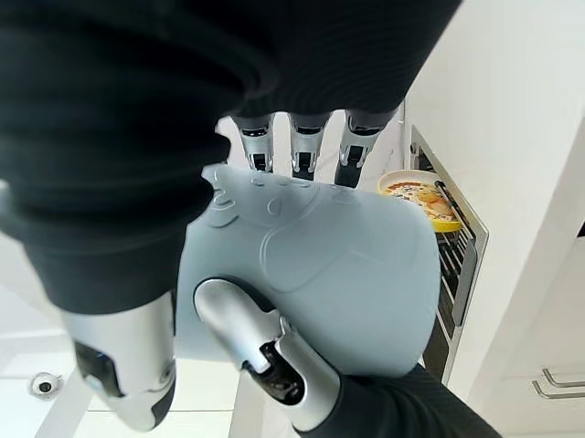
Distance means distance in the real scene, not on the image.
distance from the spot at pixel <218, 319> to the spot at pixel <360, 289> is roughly 0.053 meters
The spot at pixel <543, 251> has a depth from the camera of 0.292 meters.
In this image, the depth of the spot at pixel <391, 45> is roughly 0.064 meters.
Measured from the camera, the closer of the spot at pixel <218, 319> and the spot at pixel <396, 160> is the spot at pixel <218, 319>.
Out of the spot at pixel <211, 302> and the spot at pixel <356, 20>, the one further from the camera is the spot at pixel <211, 302>.
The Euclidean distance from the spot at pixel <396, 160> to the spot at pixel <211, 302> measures 0.845 meters.
